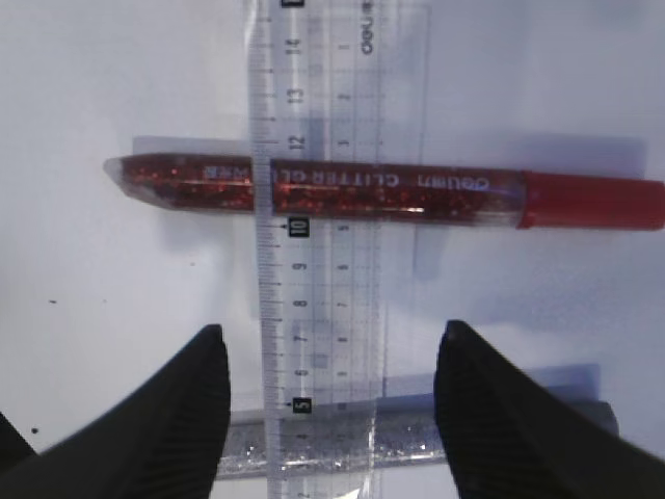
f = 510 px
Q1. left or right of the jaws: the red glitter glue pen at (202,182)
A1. left

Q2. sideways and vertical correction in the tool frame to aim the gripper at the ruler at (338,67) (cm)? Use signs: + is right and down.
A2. (0.3, -5.8)

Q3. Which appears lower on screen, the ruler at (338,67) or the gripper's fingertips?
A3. the gripper's fingertips

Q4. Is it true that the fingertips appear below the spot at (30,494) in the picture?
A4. no

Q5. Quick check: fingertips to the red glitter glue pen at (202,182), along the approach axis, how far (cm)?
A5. 1.9

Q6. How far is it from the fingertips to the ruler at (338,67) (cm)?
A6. 6.4

